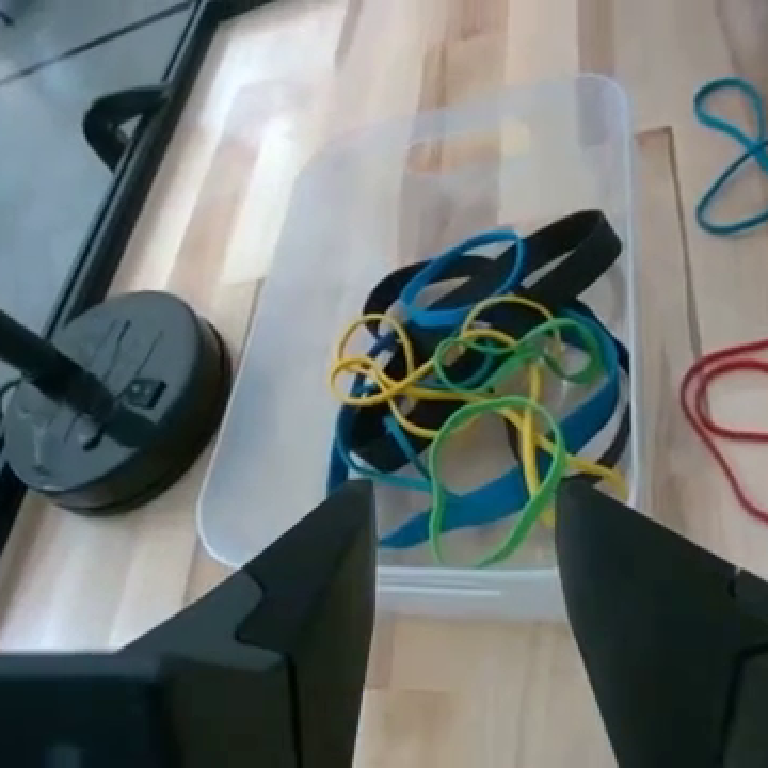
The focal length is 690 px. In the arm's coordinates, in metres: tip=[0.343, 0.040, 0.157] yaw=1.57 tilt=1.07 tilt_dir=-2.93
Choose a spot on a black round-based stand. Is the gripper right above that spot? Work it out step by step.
Black round-based stand: pixel (107, 459)
Spot straight below the gripper: (613, 726)
Error right in the image ≈ -0.210 m
Error up in the image ≈ 0.130 m
Image right, in the arm's axes = (cos(yaw), sin(yaw)) = (cos(1.57), sin(1.57)) = (0.001, 1.000)
Image up, in the arm's axes = (-sin(yaw), cos(yaw)) = (-1.000, 0.001)
Move = error right × image right + error up × image up = -0.210 × (0.001, 1.000) + 0.130 × (-1.000, 0.001) = (-0.130, -0.210) m
Target = tip + move = (0.343, 0.040) + (-0.130, -0.210) = (0.213, -0.170) m
Distance to move = √((-0.130)² + (-0.210)²) = 0.247 m
Lined up (within 0.02 m)? 0.247 ≥ 0.02, so no
